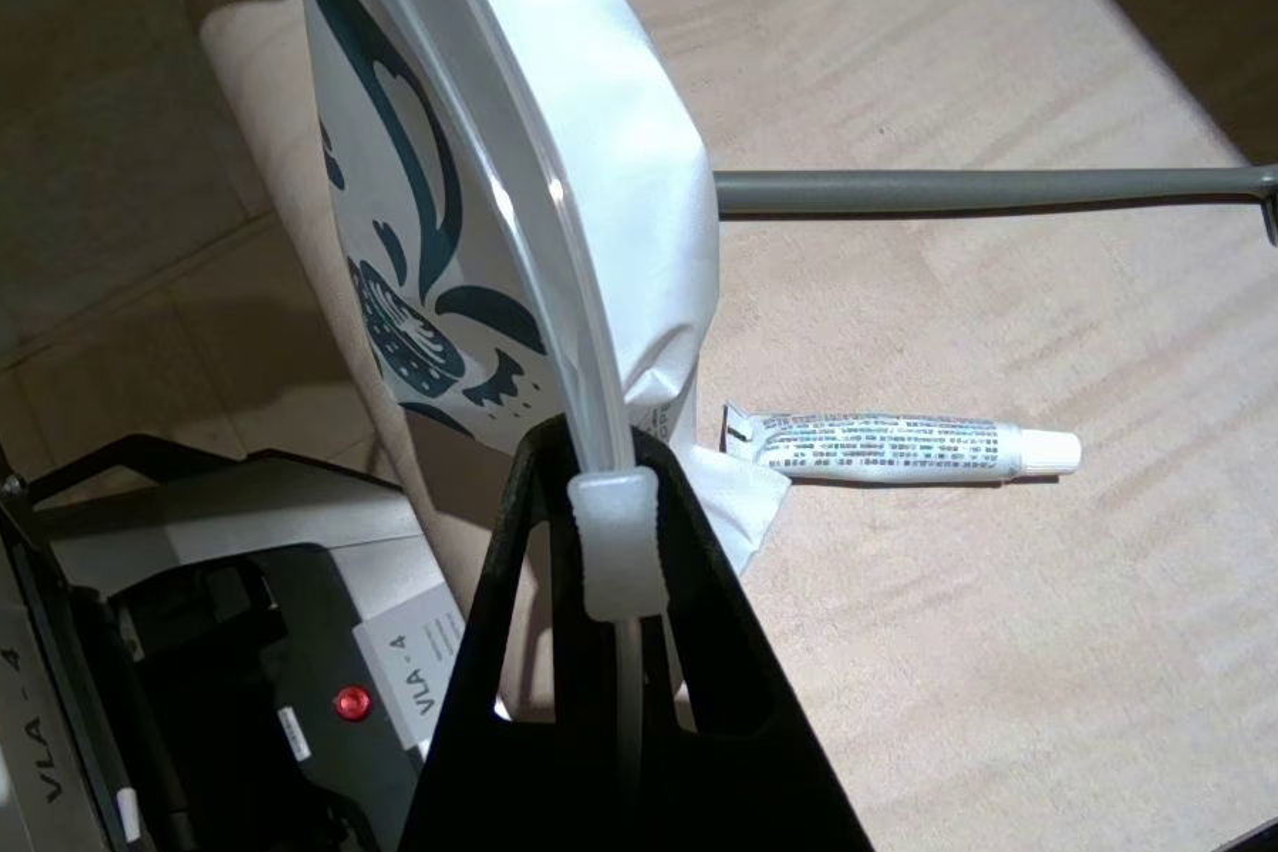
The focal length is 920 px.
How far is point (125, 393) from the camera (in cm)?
113.5
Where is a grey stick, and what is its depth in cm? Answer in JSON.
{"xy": [1019, 187], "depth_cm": 21.3}
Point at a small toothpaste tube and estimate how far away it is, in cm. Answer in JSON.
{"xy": [894, 448], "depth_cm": 19.6}
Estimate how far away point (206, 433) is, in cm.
110.8
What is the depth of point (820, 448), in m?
0.199
